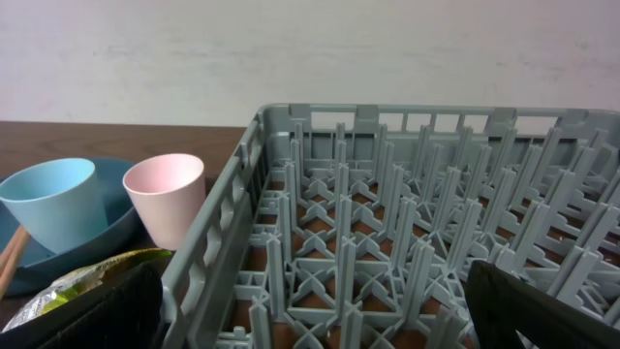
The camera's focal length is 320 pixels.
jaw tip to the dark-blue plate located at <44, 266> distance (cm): 28
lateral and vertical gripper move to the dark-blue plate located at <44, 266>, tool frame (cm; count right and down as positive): -22, 11
